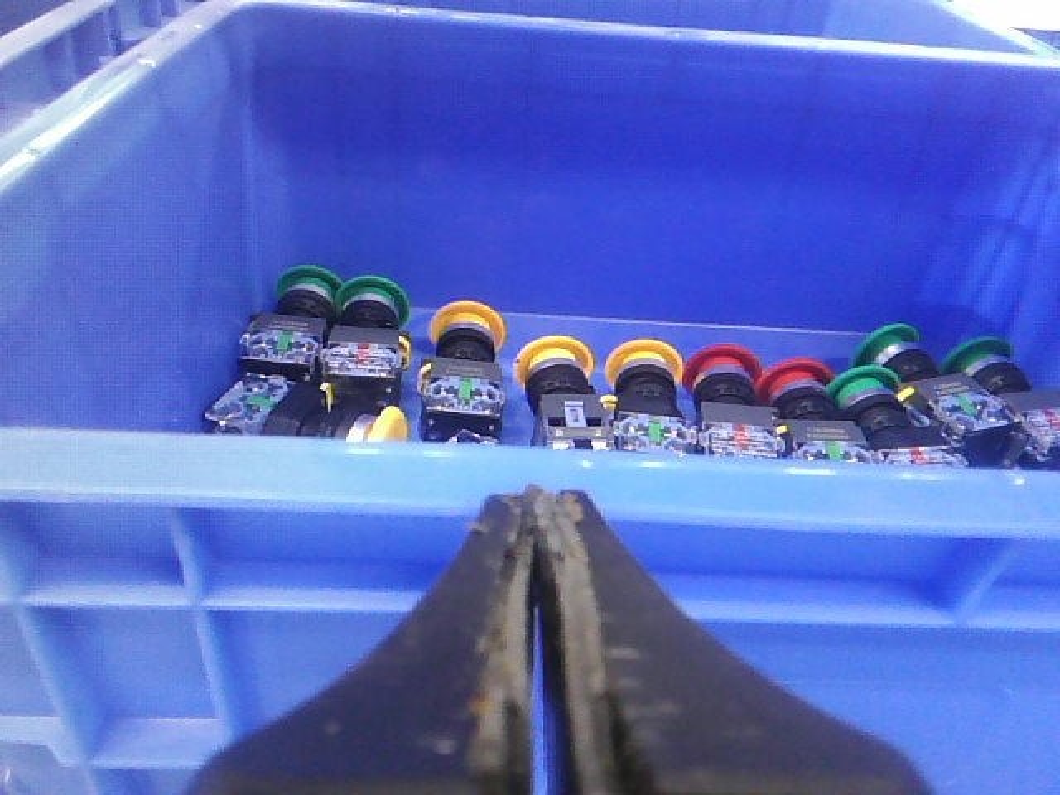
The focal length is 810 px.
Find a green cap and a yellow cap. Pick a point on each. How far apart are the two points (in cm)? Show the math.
Green cap: at (900, 332), depth ≈ 42.2 cm
Yellow cap: at (638, 348), depth ≈ 39.9 cm
Gap in the image plane ≈ 13.8 cm
Depth gap = 42.2 - 39.9 = 2.3 cm
Straight-line distance = sqrt(gap in the image plane^2 + depth gap^2) = sqrt(13.8^2 + 2.3^2) = 14.0 cm
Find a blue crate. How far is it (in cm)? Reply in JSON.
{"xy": [779, 194], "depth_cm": 43.8}
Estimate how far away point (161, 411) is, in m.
0.293
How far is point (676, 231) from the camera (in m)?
0.448
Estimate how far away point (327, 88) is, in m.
0.397
